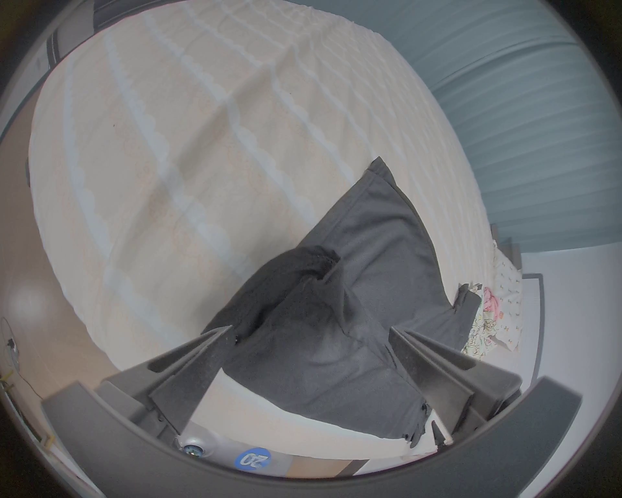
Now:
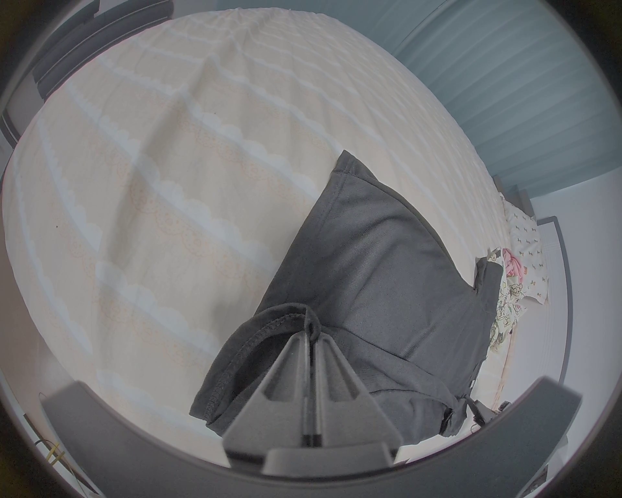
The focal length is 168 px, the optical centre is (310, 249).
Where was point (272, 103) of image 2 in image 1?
[333, 103]
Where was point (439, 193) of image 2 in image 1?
[440, 216]
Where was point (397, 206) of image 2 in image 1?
[408, 211]
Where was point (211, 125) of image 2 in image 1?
[286, 101]
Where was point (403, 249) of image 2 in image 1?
[405, 245]
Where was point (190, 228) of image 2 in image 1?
[257, 169]
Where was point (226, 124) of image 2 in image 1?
[298, 105]
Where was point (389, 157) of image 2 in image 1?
[408, 175]
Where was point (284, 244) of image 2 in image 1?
[324, 208]
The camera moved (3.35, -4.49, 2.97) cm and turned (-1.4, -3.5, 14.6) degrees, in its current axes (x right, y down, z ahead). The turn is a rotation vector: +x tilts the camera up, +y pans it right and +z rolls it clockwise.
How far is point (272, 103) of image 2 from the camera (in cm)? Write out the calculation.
Match in image 1: (333, 103)
Lens distortion: too large to triangulate
Depth by eye ~ 15.2 cm
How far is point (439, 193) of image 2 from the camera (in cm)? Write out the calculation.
Match in image 1: (440, 216)
Lens distortion: too large to triangulate
Depth by eye ~ 25.9 cm
